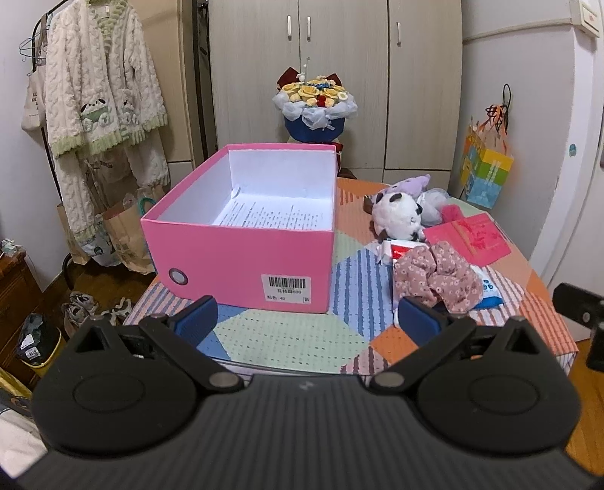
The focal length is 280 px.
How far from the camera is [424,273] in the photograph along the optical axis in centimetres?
27.6

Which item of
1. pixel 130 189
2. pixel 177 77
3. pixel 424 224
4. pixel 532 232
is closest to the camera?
pixel 424 224

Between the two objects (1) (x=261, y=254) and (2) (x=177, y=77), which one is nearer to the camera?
(1) (x=261, y=254)

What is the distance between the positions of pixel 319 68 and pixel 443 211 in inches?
32.50

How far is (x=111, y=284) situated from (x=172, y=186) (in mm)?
649

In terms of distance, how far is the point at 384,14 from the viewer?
2.757 feet

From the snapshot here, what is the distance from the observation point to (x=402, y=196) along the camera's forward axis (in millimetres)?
395

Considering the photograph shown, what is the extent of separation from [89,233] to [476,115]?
1.624m

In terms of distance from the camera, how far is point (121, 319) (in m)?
1.050

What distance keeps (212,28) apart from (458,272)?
1157 mm

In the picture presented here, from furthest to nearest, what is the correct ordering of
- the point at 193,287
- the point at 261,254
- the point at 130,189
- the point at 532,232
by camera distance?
1. the point at 130,189
2. the point at 532,232
3. the point at 193,287
4. the point at 261,254

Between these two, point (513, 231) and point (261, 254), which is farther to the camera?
point (513, 231)

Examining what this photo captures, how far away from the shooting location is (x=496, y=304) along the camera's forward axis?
0.292 m

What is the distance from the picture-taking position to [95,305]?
108.5 cm

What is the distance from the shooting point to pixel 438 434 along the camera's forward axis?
0.040m

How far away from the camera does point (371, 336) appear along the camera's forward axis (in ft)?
0.918

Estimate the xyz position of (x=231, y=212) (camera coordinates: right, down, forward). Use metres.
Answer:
(-0.135, -0.037, 0.507)

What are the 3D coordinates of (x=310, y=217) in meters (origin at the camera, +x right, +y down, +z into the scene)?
(0.009, -0.026, 0.489)

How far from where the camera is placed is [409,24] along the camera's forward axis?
2.814 feet

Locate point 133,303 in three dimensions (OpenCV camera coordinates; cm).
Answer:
(-83.2, 34.5, 116.2)

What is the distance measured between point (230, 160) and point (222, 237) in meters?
0.304

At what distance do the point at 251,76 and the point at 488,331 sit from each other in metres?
1.138

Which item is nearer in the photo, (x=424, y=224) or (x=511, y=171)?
(x=424, y=224)
